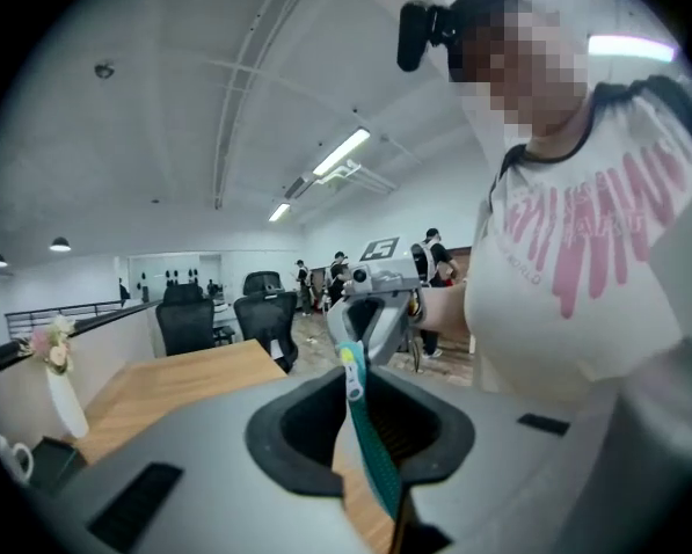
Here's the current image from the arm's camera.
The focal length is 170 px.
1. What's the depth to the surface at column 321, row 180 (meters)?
Looks like 2.81 m.
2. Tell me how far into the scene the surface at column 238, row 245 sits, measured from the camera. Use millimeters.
Maybe 4533 mm.
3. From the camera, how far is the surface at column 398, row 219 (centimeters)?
I'd say 318 cm.
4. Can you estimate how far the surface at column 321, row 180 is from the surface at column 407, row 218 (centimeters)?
~170 cm
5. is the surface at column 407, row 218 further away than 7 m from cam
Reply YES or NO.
NO.
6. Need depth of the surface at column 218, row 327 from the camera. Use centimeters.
Its depth is about 148 cm.
